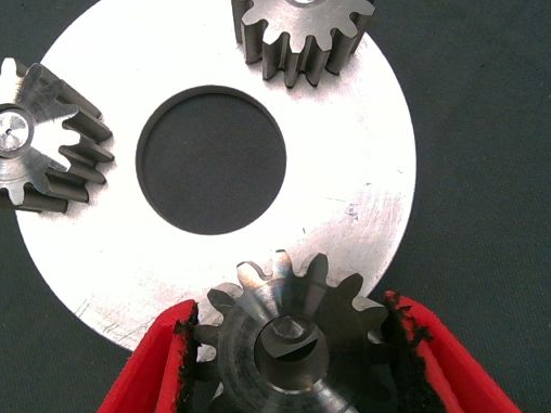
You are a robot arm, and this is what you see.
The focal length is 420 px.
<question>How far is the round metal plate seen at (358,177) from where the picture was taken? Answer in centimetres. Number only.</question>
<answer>14.5</answer>
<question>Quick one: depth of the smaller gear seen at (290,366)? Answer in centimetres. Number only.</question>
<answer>9.1</answer>
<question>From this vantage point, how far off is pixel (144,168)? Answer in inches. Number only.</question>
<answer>5.8</answer>
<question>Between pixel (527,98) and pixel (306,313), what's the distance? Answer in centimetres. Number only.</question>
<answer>12.7</answer>
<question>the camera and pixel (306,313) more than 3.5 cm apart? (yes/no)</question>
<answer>Yes</answer>
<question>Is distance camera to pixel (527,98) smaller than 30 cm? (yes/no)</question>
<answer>Yes</answer>
